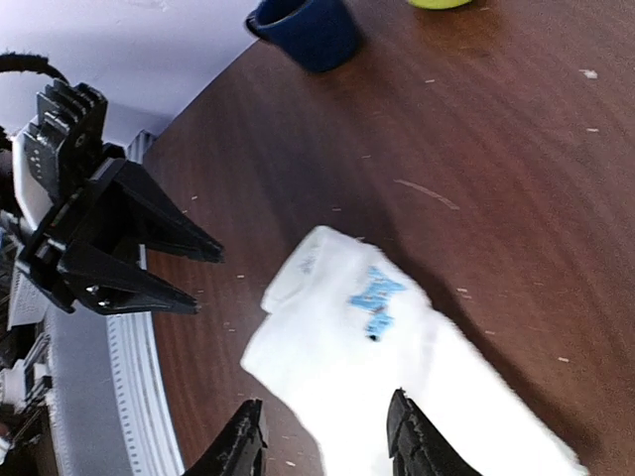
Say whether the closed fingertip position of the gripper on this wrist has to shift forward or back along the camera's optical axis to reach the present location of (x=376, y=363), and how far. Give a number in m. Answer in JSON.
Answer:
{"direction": "forward", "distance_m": 0.120}

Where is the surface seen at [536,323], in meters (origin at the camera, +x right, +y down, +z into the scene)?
(0.133, 0.055, 0.176)

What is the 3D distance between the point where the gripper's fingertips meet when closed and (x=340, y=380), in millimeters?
141

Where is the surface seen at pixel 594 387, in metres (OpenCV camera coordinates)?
(0.166, 0.092, 0.143)

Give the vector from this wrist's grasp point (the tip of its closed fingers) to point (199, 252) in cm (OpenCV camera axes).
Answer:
(-7.6, -4.5, 10.2)

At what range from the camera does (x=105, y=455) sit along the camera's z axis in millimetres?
376

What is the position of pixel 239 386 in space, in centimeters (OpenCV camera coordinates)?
(-7.6, 13.7, 28.1)

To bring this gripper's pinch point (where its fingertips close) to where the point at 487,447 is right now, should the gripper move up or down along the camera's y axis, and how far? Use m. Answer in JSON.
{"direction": "down", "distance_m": 0.075}

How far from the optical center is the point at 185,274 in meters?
0.363

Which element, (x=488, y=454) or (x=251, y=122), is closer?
(x=488, y=454)

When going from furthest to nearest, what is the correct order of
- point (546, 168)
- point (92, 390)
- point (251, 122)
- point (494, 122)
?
1. point (92, 390)
2. point (251, 122)
3. point (494, 122)
4. point (546, 168)

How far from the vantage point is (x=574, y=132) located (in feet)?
0.616

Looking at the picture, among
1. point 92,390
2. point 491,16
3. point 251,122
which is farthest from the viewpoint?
point 92,390

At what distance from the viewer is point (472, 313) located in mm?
200

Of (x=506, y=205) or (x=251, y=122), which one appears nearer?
(x=506, y=205)

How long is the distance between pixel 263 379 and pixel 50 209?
0.198 m

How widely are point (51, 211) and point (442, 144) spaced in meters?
0.272

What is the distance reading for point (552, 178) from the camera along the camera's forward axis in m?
0.192

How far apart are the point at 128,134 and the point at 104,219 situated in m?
0.505

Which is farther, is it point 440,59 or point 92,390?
point 92,390

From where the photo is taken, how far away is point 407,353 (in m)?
0.203

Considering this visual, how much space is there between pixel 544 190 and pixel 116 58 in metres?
0.608

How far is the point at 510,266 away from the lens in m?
0.195

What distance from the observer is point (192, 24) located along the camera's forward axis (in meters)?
0.442

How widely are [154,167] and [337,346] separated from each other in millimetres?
425

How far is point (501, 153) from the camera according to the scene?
0.216 m

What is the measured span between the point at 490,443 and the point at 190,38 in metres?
0.632
